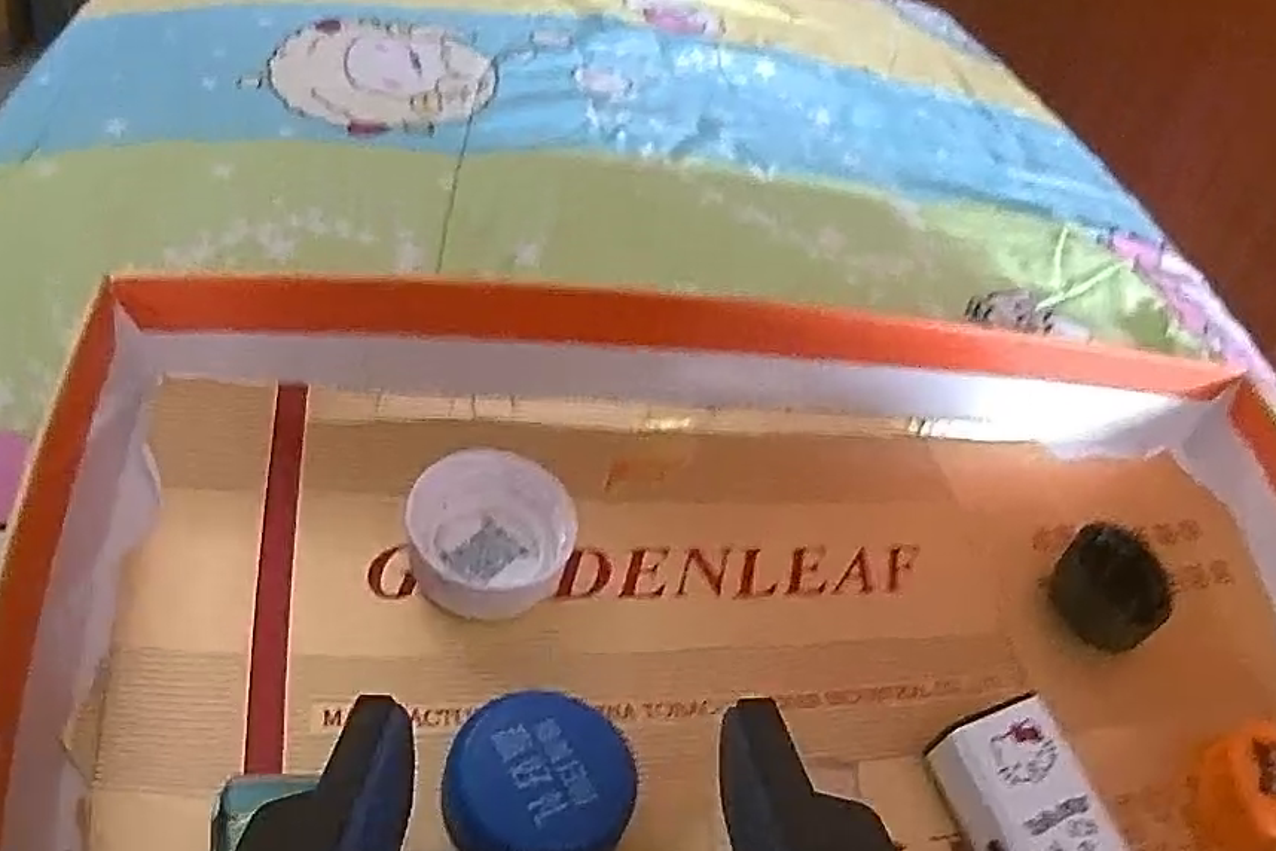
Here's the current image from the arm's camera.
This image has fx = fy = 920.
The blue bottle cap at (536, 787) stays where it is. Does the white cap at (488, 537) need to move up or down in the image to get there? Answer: down
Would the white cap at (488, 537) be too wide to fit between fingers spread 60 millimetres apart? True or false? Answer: false
